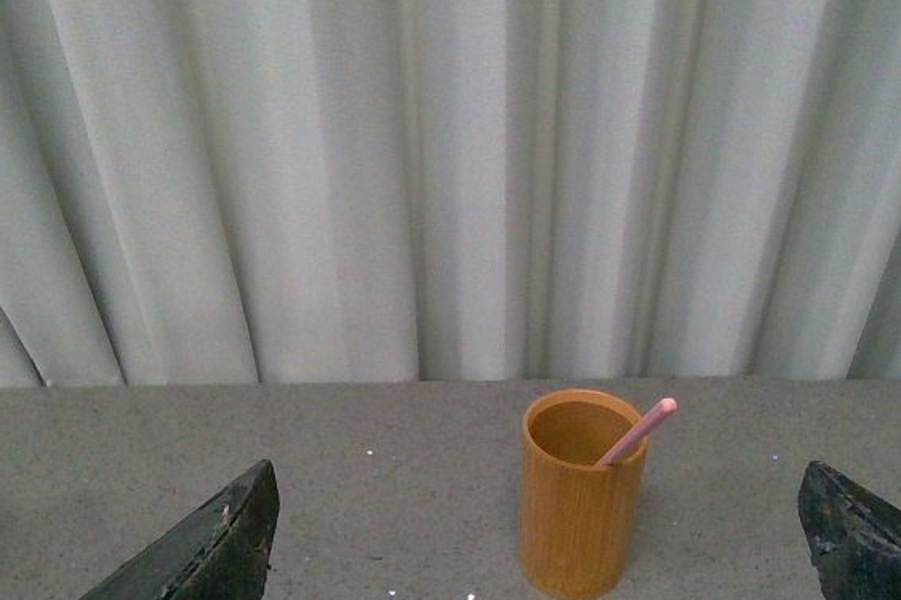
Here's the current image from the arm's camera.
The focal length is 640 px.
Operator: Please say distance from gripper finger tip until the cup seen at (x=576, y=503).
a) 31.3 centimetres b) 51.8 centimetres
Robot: a
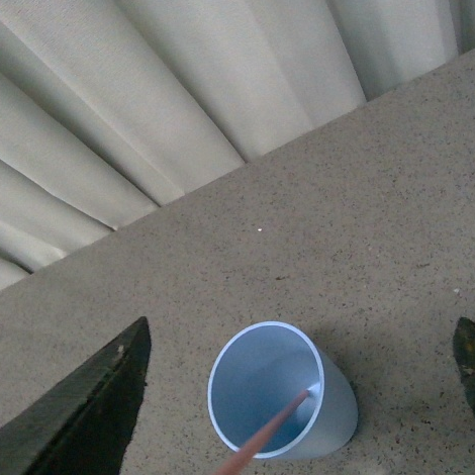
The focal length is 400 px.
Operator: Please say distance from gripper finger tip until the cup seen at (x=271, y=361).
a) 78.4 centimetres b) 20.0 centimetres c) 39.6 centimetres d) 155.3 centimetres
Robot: b
